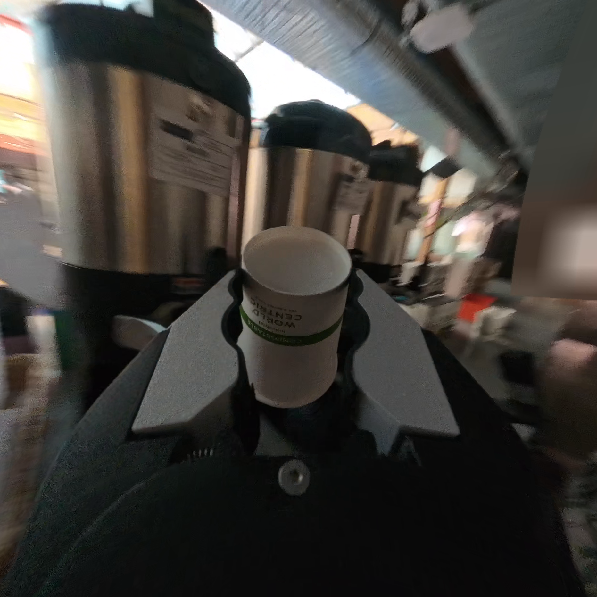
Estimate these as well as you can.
which one is more distant pixel (456,135) or pixel (489,51) -> pixel (456,135)
depth check: pixel (302,291) vs pixel (595,494), which is farther -> pixel (595,494)
Please identify which of pixel (281,420) and pixel (488,219) is nearest the camera. -> pixel (281,420)
